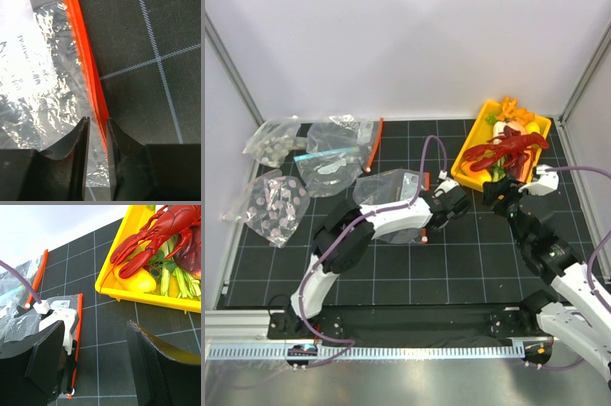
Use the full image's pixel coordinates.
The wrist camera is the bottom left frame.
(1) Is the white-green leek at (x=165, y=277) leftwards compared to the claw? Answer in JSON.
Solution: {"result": false}
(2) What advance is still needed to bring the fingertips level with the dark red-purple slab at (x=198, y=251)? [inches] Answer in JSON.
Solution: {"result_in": 7.6}
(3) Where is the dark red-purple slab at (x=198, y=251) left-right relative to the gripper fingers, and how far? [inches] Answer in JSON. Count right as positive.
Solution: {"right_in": 7.5}
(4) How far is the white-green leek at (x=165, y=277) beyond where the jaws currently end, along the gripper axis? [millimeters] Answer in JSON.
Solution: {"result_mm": 199}
